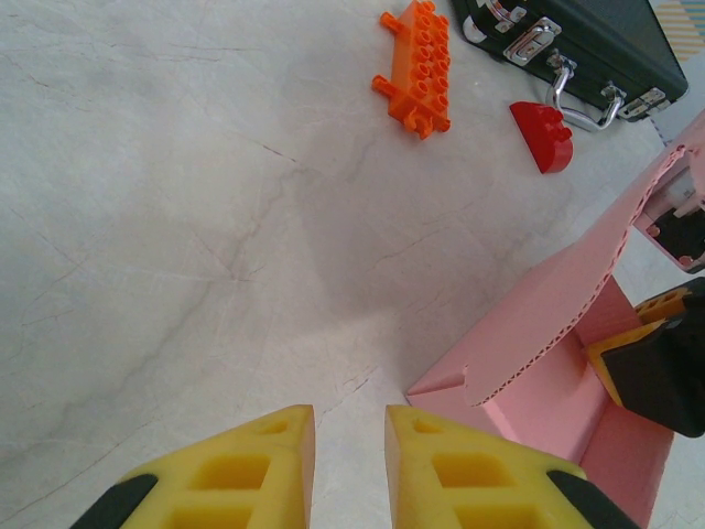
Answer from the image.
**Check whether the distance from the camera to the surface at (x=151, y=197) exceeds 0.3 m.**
no

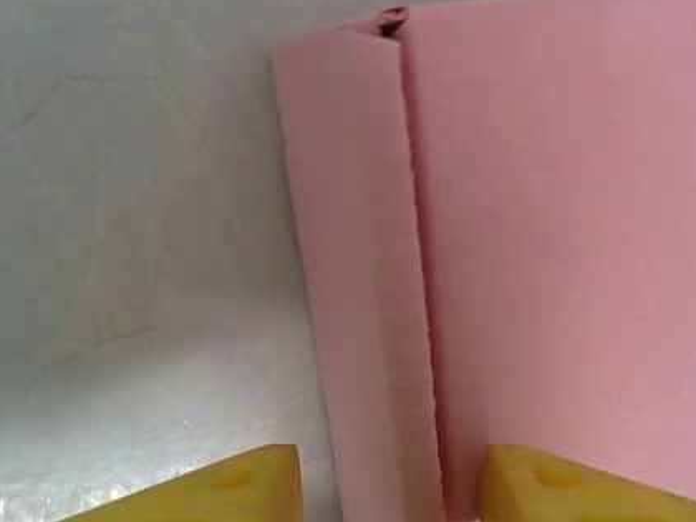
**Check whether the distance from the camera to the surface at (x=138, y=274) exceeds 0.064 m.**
yes

